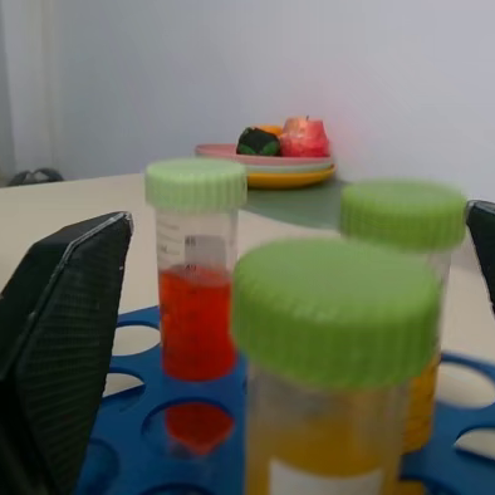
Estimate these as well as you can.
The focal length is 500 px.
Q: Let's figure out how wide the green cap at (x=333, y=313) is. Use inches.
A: 1 in
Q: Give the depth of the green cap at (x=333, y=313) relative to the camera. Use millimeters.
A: 65 mm
